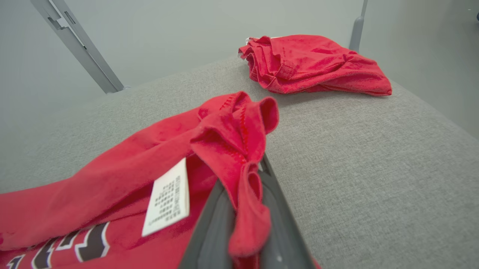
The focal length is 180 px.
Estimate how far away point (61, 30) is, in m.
0.525
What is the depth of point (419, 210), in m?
0.130
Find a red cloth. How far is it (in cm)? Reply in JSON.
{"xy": [300, 62], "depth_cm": 22.2}
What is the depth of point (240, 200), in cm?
6.8
